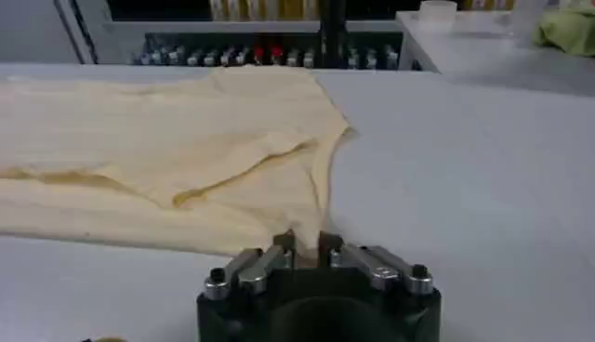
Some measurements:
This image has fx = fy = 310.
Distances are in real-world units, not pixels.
Question: Between point (x=306, y=23) and point (x=442, y=117), how far is it?
Answer: 943 mm

Question: I want the depth gap: how far behind point (x=224, y=244) is point (x=330, y=123)?
Answer: 153 mm

Question: What's the depth of point (x=86, y=218) in this frame?
Answer: 260 mm

Question: Estimate how far from the lens point (x=349, y=167) is.
Answer: 314 mm

Question: whats closer to the camera point (x=524, y=322) or point (x=306, y=23)
Answer: Point (x=524, y=322)

Question: Estimate, in the real 3D scene, the distance from point (x=224, y=244) to point (x=86, y=218).
Answer: 128 mm

Question: depth of point (x=442, y=117)
Answer: 401 mm

